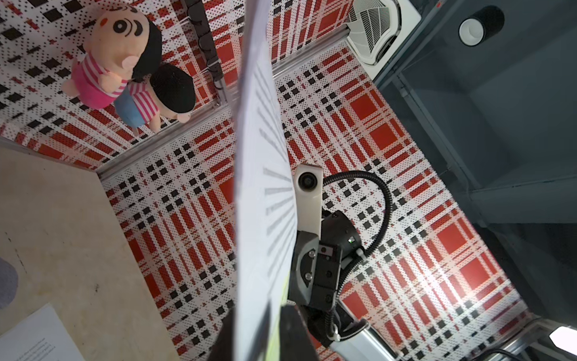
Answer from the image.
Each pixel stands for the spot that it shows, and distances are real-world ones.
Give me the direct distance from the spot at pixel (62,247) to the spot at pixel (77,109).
About 298 mm.
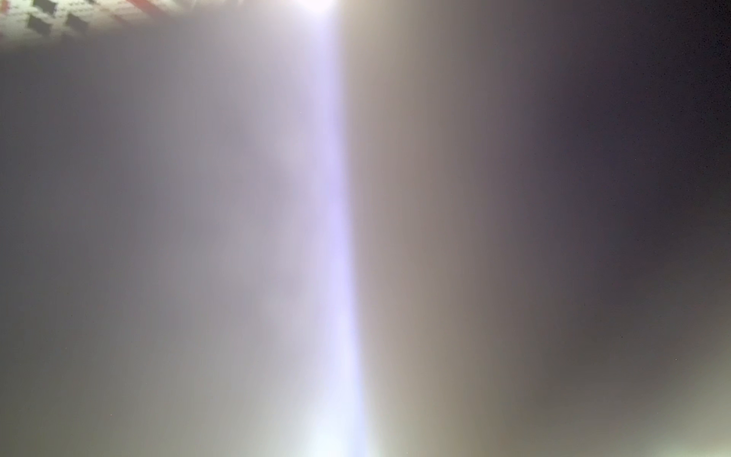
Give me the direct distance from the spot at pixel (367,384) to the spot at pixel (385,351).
About 17 mm.
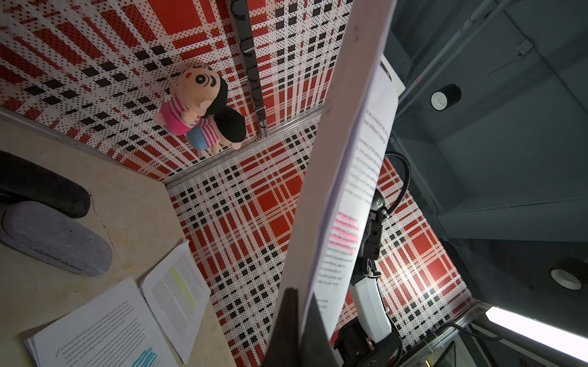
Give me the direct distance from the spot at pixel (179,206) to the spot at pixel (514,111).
About 3016 mm.
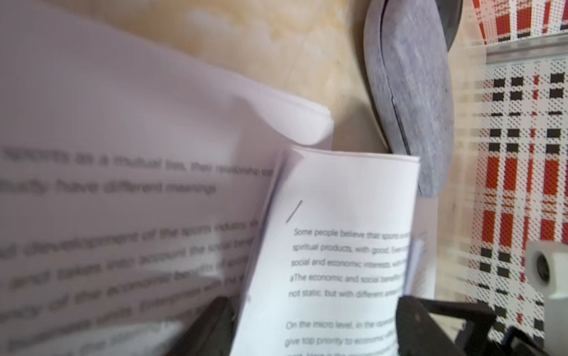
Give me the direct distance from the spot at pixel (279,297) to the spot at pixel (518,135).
About 695 mm.
